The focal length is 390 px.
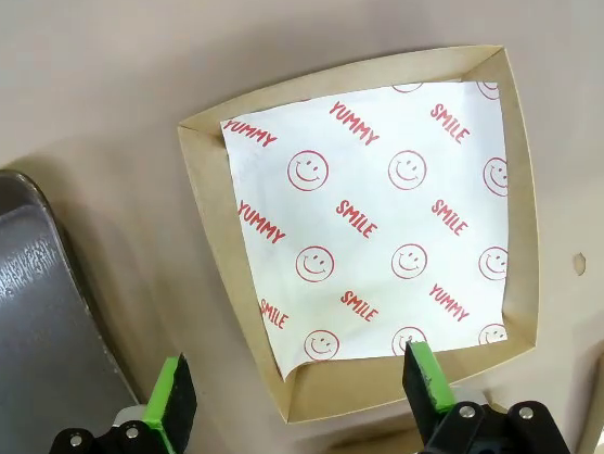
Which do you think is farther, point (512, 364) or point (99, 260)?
point (512, 364)

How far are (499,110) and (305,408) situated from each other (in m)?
0.165

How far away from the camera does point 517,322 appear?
0.586 ft

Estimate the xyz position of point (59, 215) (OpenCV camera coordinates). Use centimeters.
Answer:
(-12.6, -0.6, 17.8)

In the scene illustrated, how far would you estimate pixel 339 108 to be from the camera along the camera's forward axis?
0.165m

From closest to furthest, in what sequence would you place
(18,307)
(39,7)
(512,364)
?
(39,7)
(18,307)
(512,364)

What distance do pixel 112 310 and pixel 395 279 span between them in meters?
0.149

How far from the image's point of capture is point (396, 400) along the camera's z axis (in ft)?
0.577

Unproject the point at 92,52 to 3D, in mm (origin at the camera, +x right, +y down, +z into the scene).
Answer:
(-100, -84, 158)

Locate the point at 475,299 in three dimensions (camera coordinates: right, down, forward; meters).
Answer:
(0.090, 0.037, 0.189)

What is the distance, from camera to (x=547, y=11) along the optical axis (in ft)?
0.518

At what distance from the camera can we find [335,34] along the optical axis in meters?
0.161

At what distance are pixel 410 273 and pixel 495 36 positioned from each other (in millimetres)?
127

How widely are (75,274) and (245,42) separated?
0.130m

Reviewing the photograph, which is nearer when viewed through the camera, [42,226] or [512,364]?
[42,226]

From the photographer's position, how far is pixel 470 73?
157 millimetres

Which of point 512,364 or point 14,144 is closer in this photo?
point 14,144

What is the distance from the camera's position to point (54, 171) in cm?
17.1

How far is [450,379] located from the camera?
0.177 m

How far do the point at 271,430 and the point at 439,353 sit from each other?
0.109 meters

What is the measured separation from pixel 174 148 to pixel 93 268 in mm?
78

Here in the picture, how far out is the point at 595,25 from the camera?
0.159 meters

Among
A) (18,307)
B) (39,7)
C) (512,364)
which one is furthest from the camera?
(512,364)
